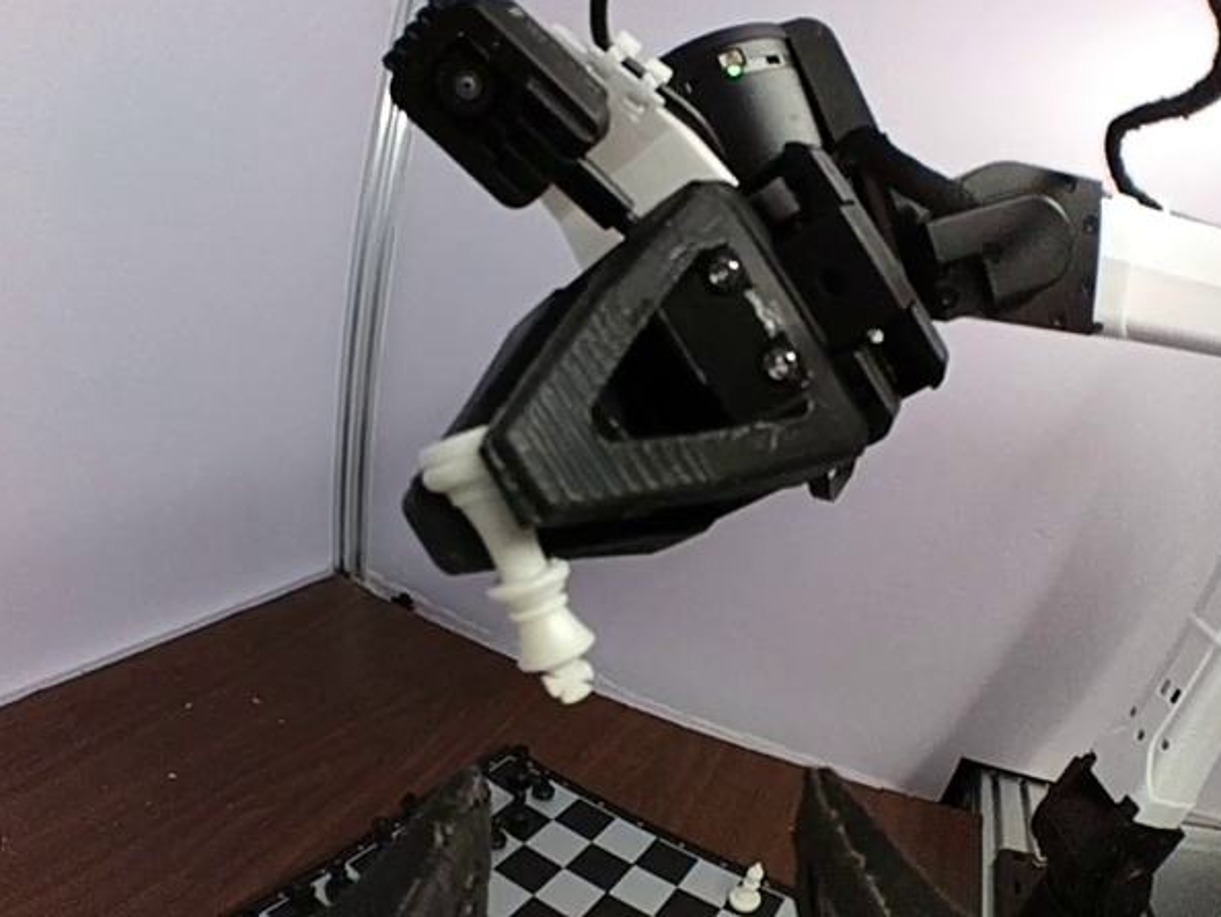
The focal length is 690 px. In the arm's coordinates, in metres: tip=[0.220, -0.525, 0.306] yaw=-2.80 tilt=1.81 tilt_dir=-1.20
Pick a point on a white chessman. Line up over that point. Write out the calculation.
White chessman: pixel (751, 881)
Spot straight below the gripper: below the image
Gap right in the image ≈ 0.104 m
Gap up in the image ≈ 0.221 m
Image right, in the arm's axes = (cos(yaw), sin(yaw)) = (cos(-2.80), sin(-2.80)) = (-0.942, -0.335)
Image up, in the arm's axes = (-sin(yaw), cos(yaw)) = (0.335, -0.942)
Move = gap right × image right + gap up × image up = 0.104 × (-0.942, -0.335) + 0.221 × (0.335, -0.942) = (-0.024, -0.243) m
New position = tip + move = (0.220, -0.525) + (-0.024, -0.243) = (0.196, -0.768) m
Distance to move = √((-0.024)² + (-0.243)²) = 0.244 m
Lined up to begin with (within 0.02 m)? 0.244 ≥ 0.02, so no
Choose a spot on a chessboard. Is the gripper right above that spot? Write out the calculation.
Chessboard: pixel (572, 856)
Spot straight below the gripper: below the image
Gap right in the image ≈ -0.004 m
Gap up in the image ≈ 0.249 m
Image right, in the arm's axes = (cos(yaw), sin(yaw)) = (cos(-2.80), sin(-2.80)) = (-0.942, -0.335)
Image up, in the arm's axes = (-sin(yaw), cos(yaw)) = (0.335, -0.942)
Move = gap right × image right + gap up × image up = -0.004 × (-0.942, -0.335) + 0.249 × (0.335, -0.942) = (0.087, -0.233) m
New position = tip + move = (0.220, -0.525) + (0.087, -0.233) = (0.307, -0.758) m
Distance to move = √(0.087² + (-0.233)²) = 0.249 m
Lined up (within 0.02 m)? 0.249 ≥ 0.02, so no
